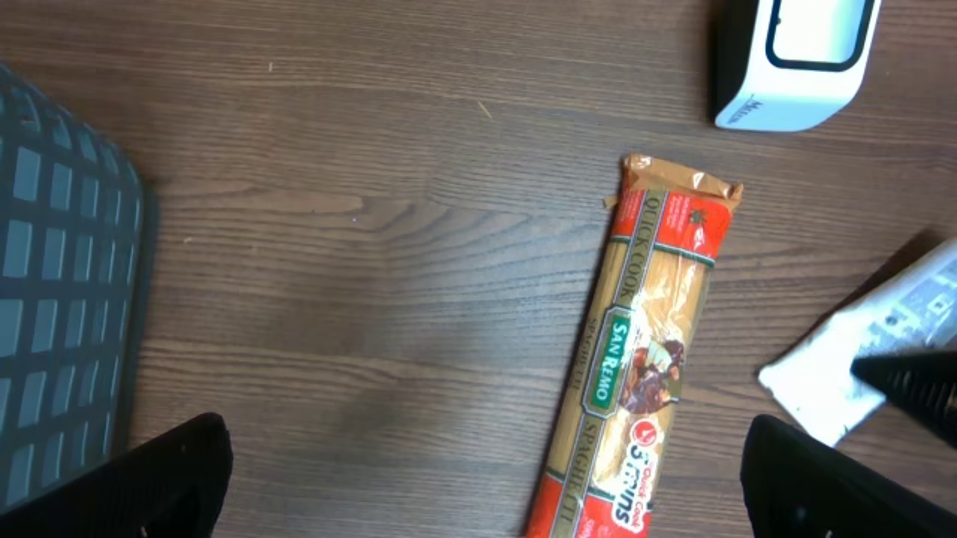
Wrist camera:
In this picture, the white barcode scanner seen at [793, 44] is left of the gripper or right? Tell me briefly. -> right
quick one: wrist camera frame, up or down for the fingers to point at the white barcode scanner seen at [793, 44]
Tell me briefly. -> Looks like up.
how much to nudge the hand left or right for the grey plastic basket seen at [71, 187]
Report lengths in inches. Tell me briefly. -> From here, 8.9 inches left.
In order to align with the packet seen at [679, 202], should the arm translate left or right? Tell me briefly. -> Right.
